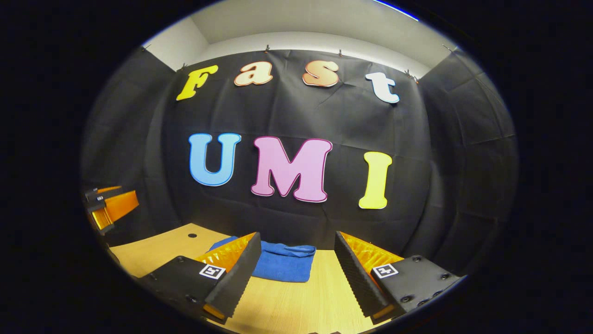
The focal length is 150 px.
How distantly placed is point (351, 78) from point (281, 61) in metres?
0.449

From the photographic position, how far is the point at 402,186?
0.640 meters

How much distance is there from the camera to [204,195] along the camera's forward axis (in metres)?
0.697

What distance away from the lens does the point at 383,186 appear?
0.640m

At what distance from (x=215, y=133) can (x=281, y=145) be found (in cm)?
38.5

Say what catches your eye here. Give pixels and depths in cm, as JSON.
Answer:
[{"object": "folded blue garment", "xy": [282, 262], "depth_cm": 53.4}]

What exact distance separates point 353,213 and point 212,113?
0.969 metres

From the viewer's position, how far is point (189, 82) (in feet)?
2.168

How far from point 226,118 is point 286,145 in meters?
0.388

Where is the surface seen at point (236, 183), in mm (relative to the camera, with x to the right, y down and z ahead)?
(-296, 71, 682)

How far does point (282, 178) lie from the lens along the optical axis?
0.653 meters

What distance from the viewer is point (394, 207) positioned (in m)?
0.636

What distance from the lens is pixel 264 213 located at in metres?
0.677

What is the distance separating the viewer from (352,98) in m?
0.674

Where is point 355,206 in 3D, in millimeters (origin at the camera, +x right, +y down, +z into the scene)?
(272, 192, 643)
